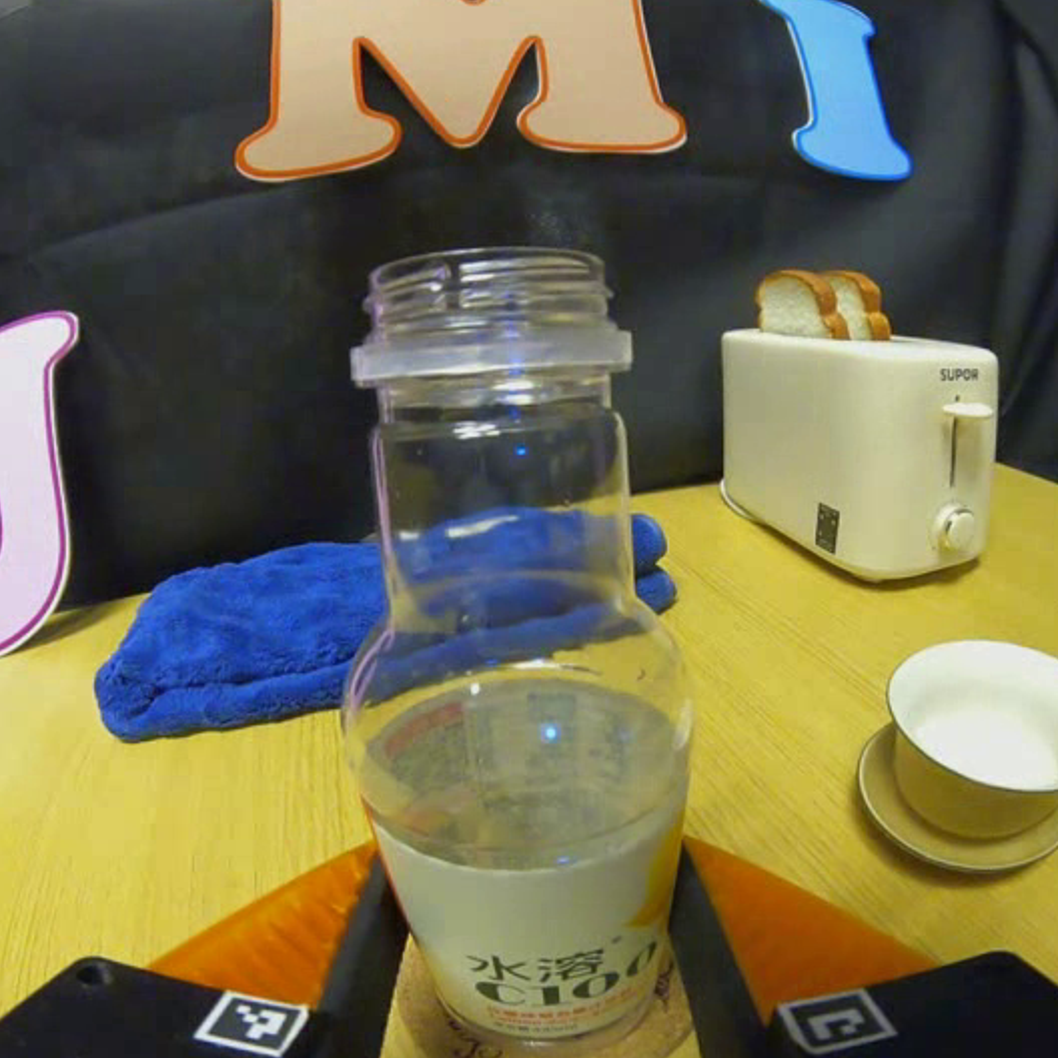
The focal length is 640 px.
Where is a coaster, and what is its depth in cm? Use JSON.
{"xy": [972, 854], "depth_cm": 15.4}
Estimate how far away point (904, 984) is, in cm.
6.3
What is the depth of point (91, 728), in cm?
28.0
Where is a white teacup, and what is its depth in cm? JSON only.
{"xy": [1008, 724], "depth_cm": 17.1}
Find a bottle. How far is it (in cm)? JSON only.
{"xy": [517, 704], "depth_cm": 8.7}
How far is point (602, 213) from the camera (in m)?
0.41
